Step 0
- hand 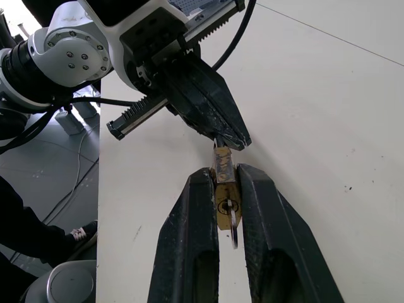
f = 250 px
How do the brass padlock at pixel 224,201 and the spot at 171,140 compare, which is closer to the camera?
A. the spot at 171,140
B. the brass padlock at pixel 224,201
B
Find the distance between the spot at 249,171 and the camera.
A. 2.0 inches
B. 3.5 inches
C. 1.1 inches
B
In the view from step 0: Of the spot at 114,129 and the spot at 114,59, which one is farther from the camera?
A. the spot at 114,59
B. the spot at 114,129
B
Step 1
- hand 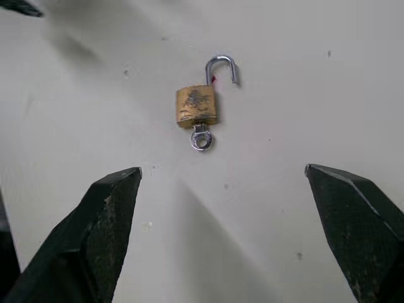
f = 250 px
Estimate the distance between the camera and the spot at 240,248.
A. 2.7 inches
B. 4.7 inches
B
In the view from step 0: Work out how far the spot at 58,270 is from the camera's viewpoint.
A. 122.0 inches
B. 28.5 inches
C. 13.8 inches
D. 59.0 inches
C
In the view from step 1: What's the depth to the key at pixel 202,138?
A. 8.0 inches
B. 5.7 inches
B
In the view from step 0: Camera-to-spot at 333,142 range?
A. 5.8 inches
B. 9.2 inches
B
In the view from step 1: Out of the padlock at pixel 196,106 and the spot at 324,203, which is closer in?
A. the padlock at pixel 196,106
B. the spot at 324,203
B
